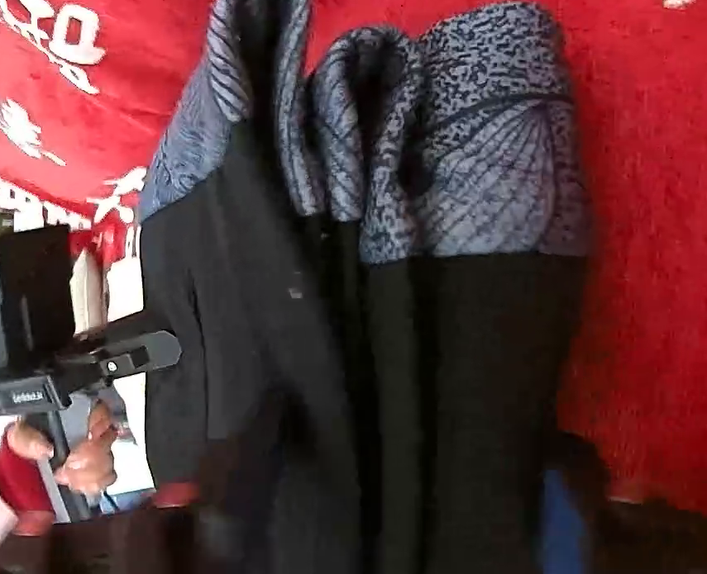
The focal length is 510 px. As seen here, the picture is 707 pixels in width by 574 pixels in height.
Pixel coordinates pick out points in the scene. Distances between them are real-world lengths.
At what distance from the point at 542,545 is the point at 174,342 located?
0.19 m

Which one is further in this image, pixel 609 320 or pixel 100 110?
pixel 100 110

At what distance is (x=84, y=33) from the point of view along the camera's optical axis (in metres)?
0.24

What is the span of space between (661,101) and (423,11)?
103 millimetres

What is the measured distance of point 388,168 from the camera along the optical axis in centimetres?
9.5

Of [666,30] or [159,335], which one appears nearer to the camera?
[666,30]

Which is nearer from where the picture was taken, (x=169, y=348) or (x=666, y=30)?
(x=666, y=30)

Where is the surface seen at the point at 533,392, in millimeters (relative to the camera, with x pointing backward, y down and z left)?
(-94, 21, -35)

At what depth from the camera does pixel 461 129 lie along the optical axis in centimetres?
9.4

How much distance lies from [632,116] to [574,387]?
0.218 ft

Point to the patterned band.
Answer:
(478, 140)

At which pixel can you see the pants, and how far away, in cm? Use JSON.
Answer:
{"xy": [395, 406], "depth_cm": 9.5}

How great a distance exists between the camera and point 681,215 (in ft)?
0.30

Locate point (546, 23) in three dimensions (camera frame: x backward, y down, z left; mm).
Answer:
(-92, -56, -40)

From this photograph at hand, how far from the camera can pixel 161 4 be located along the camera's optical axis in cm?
21.7

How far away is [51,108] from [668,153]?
51.5cm

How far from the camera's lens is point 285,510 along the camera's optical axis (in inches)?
4.30

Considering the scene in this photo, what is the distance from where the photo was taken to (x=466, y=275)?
3.68 inches

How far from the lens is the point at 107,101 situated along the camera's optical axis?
0.37 m
